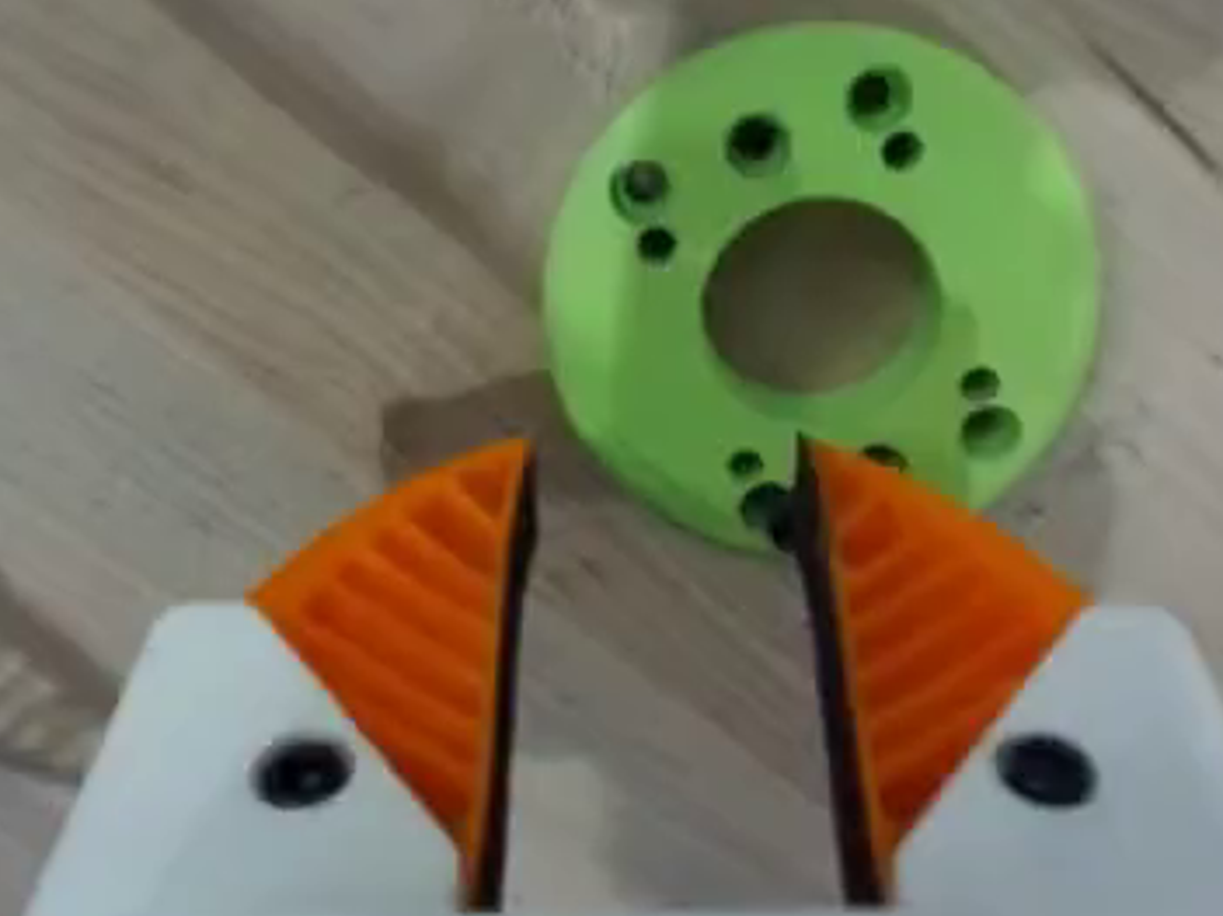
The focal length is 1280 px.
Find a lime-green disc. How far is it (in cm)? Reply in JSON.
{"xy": [824, 109], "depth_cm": 19.1}
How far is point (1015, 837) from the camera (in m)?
0.11
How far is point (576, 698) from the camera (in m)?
0.25
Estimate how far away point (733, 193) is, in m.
0.20
